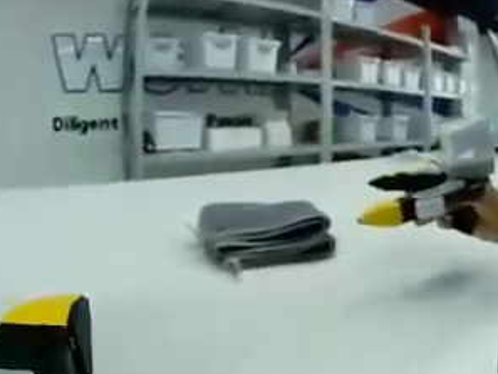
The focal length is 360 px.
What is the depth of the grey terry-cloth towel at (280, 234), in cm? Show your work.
Physical size ≈ 18.3 cm
Edge pixels: (198, 236), (329, 233)
Size in the image = √((329 − 198)² + (236 − 233)²) = 131 px
Depth = focal length × physical size ÷ size in the image = 360 × 18.3 ÷ 131 = 50.3 cm
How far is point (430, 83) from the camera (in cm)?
370.4
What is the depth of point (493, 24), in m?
5.01
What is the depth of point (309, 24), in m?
3.11
